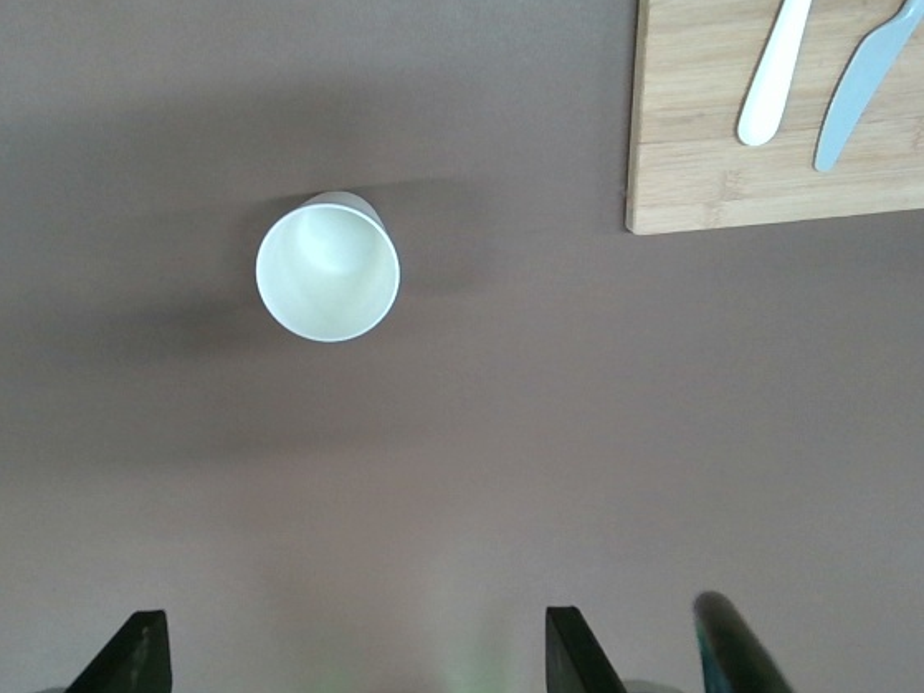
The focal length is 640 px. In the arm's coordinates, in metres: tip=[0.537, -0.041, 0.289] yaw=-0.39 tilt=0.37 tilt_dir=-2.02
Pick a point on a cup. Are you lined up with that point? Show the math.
Cup: at (326, 265)
Where the gripper would land: (381, 312)
Offset right in the image ≈ -0.038 m
Offset up in the image ≈ 0.003 m
Image right, in the arm's axes = (cos(yaw), sin(yaw)) = (cos(-0.39), sin(-0.39)) = (0.925, -0.380)
Image up, in the arm's axes = (-sin(yaw), cos(yaw)) = (0.380, 0.925)
Move = offset right · image right + offset up · image up = -0.038 · (0.925, -0.380) + 0.003 · (0.380, 0.925) = (-0.034, 0.017) m
Target = tip + move = (0.537, -0.041) + (-0.034, 0.017) = (0.503, -0.024) m
Distance to move = √((-0.034)² + 0.017²) = 0.038 m
Lined up (within 0.02 m)? 0.038 ≥ 0.02, so no
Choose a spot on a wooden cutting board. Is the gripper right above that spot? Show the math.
Wooden cutting board: at (698, 179)
Where the gripper would land: (381, 312)
Offset right in the image ≈ 0.189 m
Offset up in the image ≈ 0.058 m
Image right, in the arm's axes = (cos(yaw), sin(yaw)) = (cos(-0.39), sin(-0.39)) = (0.925, -0.380)
Image up, in the arm's axes = (-sin(yaw), cos(yaw)) = (0.380, 0.925)
Move = offset right · image right + offset up · image up = 0.189 · (0.925, -0.380) + 0.058 · (0.380, 0.925) = (0.197, -0.018) m
Target = tip + move = (0.537, -0.041) + (0.197, -0.018) = (0.734, -0.059) m
Distance to move = √(0.197² + (-0.018)²) = 0.198 m
Lined up (within 0.02 m)? 0.198 ≥ 0.02, so no
